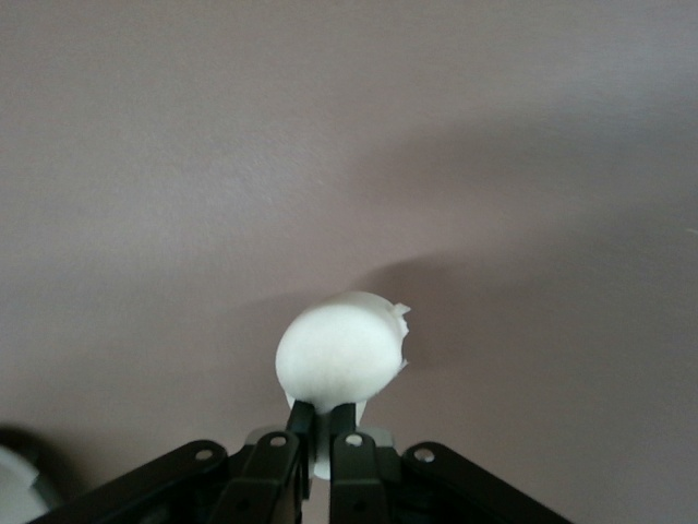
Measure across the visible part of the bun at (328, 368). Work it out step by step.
True size ≈ 3.7 cm
Opposite edges: (282, 337), (371, 397)
Size in the image = √((371 - 282)² + (397 - 337)²) = 107 px
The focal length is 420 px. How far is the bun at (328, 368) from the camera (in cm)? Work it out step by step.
Depth = focal length × true size / size in the image = 420 × 3.7 / 107 = 14.5 cm
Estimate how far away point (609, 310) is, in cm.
20.9
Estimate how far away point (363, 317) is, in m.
0.15
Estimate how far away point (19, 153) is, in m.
0.22
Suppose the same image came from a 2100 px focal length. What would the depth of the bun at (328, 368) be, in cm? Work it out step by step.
Depth = focal length × true size / size in the image = 2100 × 3.7 / 107 = 72.6 cm
